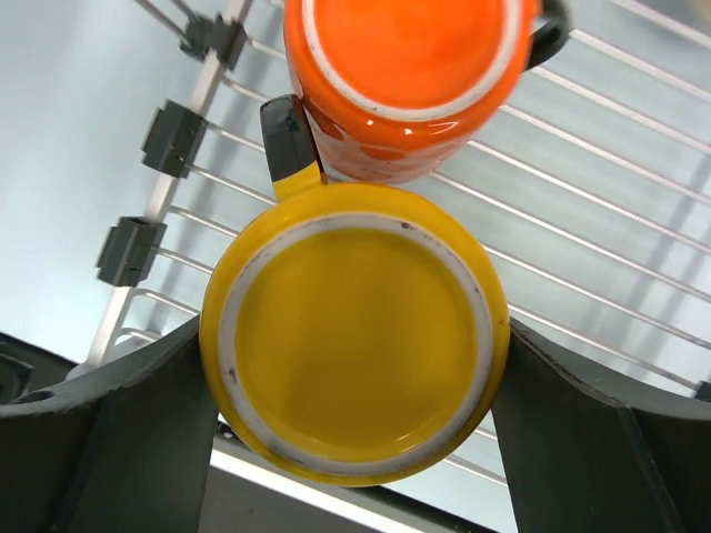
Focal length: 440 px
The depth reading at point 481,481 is 29.2 centimeters.
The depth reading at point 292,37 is 13.8 centimeters.
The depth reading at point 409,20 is 14.0 centimeters.
